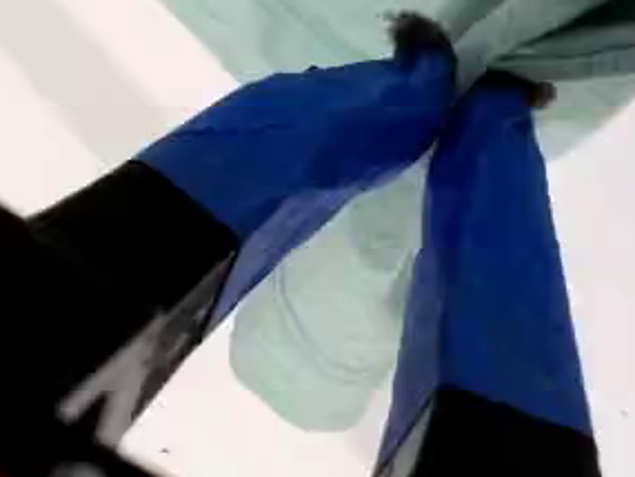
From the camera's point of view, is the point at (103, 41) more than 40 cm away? No.
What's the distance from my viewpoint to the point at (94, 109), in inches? 11.5
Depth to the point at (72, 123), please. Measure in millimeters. 301
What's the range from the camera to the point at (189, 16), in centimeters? 25.3
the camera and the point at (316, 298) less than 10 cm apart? No.
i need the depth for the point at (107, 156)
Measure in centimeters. 30.0
